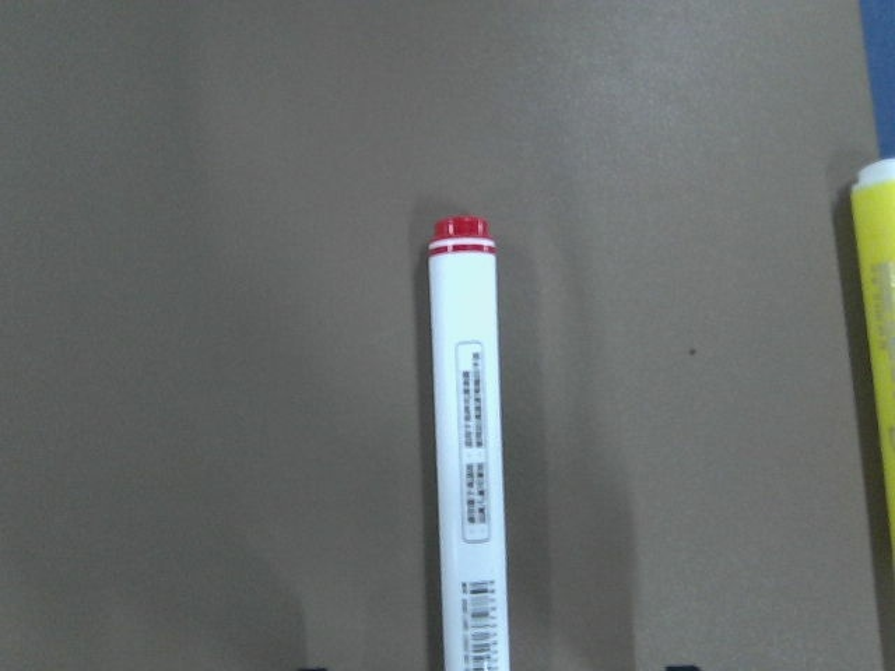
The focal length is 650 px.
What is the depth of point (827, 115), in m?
0.167
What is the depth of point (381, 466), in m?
0.159
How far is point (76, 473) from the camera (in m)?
0.155
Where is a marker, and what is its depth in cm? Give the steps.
Position in the image: (462, 248)
Opposite edges: (437, 445), (501, 443)
Size in pixels = sqrt((501 - 437)**2 + (445 - 443)**2) = 64 px
Physical size ~ 1.5 cm
Distance from the camera = focal length * physical size / size in pixels = 650 * 1.5 / 64 = 15.2 cm
